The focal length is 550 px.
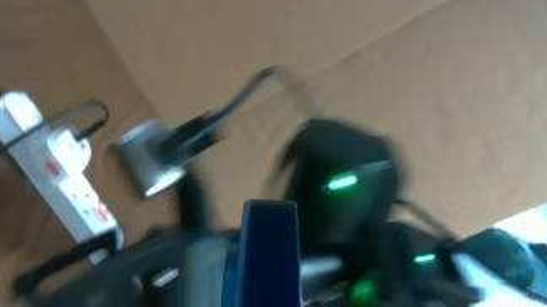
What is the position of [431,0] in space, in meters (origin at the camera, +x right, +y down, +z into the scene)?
(0.246, -0.238, 0.874)

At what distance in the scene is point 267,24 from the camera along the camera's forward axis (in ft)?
2.994

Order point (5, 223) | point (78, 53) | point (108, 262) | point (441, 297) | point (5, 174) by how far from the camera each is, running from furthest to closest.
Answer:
point (78, 53)
point (5, 174)
point (5, 223)
point (441, 297)
point (108, 262)

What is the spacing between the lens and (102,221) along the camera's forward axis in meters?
0.614

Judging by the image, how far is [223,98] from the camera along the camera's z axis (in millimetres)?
960

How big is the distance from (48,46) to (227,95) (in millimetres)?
310

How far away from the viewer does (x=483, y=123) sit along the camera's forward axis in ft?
3.039

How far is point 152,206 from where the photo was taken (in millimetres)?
811

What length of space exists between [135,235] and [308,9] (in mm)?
452

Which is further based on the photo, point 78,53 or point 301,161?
point 78,53

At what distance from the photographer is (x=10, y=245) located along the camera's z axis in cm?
50.4

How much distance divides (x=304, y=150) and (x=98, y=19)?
73.4cm

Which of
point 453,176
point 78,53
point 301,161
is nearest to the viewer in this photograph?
point 301,161

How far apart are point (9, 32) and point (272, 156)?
47.2 centimetres

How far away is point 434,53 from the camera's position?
89.9cm

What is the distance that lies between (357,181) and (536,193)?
0.757m

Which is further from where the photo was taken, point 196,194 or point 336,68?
point 336,68

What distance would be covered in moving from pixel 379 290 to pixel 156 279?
14.7 cm

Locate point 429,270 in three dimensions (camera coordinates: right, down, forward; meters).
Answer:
(0.103, 0.078, 0.362)

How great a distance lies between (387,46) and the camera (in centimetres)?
90.4

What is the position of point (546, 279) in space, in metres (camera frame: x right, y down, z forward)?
(0.850, 0.394, 1.706)

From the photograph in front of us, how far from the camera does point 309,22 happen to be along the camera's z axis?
2.968 ft
